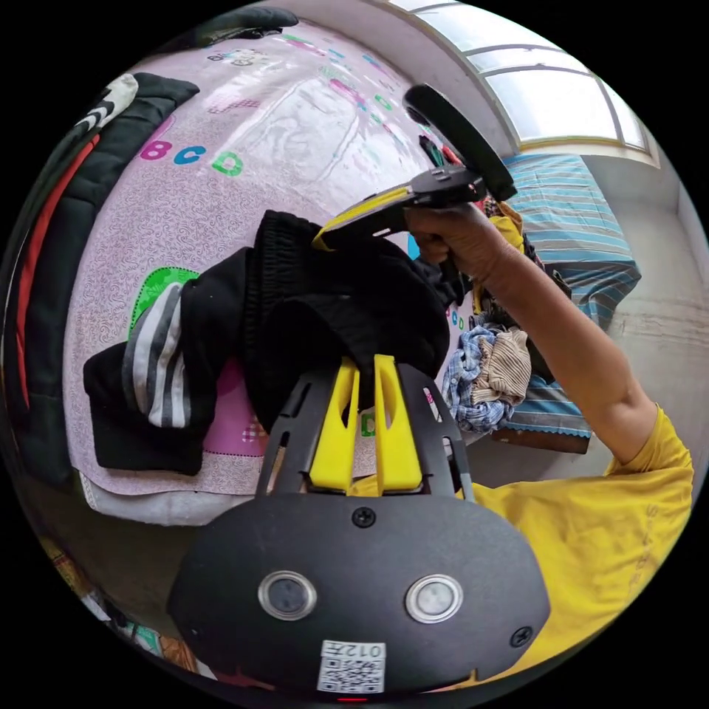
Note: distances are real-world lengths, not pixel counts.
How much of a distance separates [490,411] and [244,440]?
610mm

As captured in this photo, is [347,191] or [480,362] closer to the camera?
[347,191]

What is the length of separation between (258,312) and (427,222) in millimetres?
154

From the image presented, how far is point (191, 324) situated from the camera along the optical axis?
0.118 metres

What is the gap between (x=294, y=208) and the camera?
21.5cm

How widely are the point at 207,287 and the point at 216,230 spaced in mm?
88

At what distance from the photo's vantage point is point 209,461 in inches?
6.38

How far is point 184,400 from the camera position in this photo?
125mm

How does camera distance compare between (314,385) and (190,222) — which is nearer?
(314,385)

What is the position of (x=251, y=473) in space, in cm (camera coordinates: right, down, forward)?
(-11.5, 12.3, 19.3)

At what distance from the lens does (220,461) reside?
0.171 meters

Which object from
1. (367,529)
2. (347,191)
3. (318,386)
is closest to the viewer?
(367,529)

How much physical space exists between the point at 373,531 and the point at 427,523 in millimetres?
15

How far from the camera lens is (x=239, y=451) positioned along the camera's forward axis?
186mm

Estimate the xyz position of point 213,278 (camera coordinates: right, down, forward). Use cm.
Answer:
(-11.3, -6.5, 13.4)

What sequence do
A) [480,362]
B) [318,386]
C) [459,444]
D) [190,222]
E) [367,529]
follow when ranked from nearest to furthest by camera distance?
[367,529] < [459,444] < [318,386] < [190,222] < [480,362]

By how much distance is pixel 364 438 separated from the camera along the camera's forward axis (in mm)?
292

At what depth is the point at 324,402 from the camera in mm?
89

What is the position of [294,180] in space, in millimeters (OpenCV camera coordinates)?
(-83, -241, 210)

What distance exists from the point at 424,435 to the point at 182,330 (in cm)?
16.3

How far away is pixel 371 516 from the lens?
0.048 meters

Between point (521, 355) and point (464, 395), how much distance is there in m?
0.295

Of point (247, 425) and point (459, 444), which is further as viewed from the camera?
point (247, 425)
